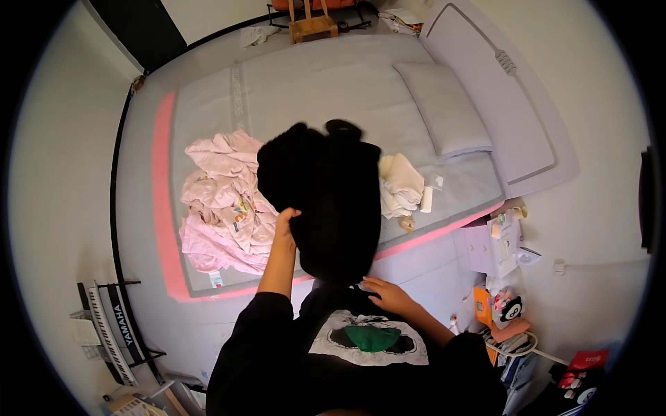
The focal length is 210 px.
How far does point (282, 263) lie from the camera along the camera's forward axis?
43.8 cm

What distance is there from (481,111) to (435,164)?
0.523 metres

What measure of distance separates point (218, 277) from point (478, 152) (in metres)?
1.655

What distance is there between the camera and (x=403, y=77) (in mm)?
1136

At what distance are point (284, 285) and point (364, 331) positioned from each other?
0.680 ft

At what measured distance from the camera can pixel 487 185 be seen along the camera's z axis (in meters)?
1.053

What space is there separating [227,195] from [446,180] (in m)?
1.116

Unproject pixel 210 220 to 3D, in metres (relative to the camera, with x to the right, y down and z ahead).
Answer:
(-0.598, 0.101, 0.918)

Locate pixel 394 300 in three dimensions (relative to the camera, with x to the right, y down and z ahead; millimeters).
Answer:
(153, 244, 464)

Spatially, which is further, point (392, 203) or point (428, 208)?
point (428, 208)

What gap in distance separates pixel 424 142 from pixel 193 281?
4.823 ft

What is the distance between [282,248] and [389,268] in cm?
118.1

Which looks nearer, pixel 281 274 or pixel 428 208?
pixel 281 274

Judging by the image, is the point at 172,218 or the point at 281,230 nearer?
the point at 281,230

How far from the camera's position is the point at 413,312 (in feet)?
1.410

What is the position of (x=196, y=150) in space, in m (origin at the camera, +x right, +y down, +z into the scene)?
(-0.747, -0.273, 0.973)

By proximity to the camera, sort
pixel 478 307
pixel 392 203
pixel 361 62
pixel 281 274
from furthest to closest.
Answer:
pixel 478 307, pixel 361 62, pixel 392 203, pixel 281 274

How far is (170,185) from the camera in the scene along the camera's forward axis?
0.988 meters

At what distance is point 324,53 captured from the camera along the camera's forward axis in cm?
117.8

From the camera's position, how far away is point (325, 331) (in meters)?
0.279

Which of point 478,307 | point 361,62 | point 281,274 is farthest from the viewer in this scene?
point 478,307

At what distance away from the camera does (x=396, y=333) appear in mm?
279

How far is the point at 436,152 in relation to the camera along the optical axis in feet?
3.400
